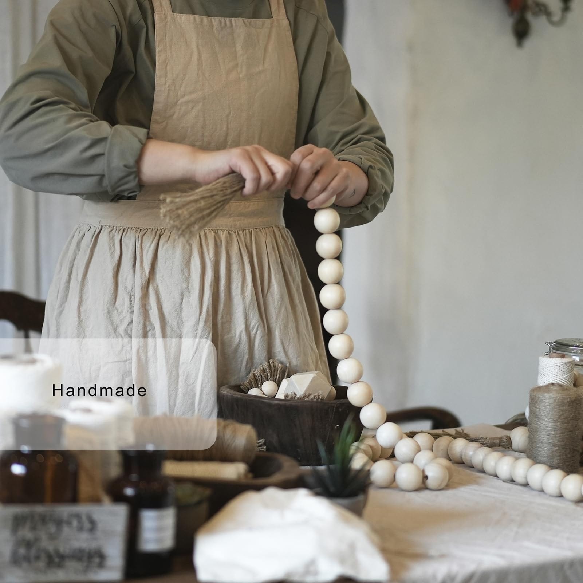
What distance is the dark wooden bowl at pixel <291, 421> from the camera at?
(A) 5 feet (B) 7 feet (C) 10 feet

(A) 5 feet

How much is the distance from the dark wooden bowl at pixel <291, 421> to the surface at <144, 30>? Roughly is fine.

2 feet

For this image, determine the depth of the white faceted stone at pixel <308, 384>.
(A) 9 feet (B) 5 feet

(B) 5 feet

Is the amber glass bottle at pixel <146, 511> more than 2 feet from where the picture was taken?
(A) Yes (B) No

(A) Yes

